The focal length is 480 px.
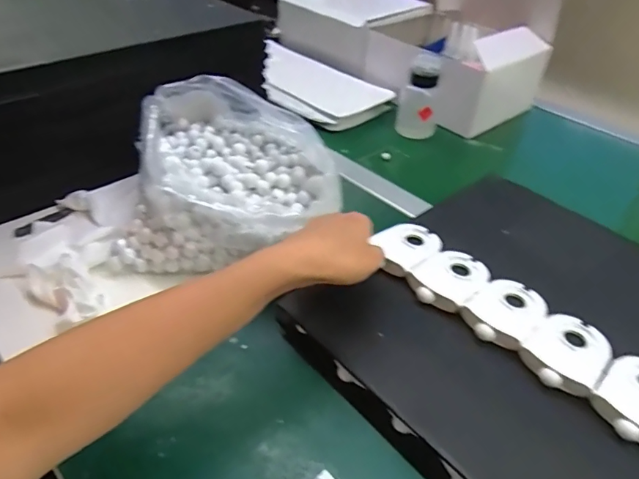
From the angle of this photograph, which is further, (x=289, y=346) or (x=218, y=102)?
(x=218, y=102)

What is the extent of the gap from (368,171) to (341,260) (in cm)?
33.6

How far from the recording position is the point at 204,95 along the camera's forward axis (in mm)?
572

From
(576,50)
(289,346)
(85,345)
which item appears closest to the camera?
(85,345)

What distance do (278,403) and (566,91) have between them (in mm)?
1286

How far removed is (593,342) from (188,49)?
533 millimetres

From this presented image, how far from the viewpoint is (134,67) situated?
540mm

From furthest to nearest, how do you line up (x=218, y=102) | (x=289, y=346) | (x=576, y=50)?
(x=576, y=50) > (x=218, y=102) > (x=289, y=346)

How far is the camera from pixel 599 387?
376mm

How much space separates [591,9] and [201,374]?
1368 millimetres

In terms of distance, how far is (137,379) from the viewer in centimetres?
30.7

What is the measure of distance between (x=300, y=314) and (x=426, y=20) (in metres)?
0.717

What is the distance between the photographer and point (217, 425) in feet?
1.259

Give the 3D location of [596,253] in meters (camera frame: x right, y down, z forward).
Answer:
(0.326, 0.017, 0.562)

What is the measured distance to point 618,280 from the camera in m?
0.560

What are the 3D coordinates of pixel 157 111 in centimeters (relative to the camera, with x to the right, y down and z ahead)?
(-17.2, -13.5, 50.5)

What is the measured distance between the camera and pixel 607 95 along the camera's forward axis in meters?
1.333

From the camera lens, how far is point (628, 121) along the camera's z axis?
1348 millimetres

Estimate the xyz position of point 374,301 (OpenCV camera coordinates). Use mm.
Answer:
(52, 59, 451)

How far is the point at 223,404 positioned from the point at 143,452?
0.069 metres

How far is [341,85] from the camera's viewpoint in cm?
90.7

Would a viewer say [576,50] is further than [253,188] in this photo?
Yes
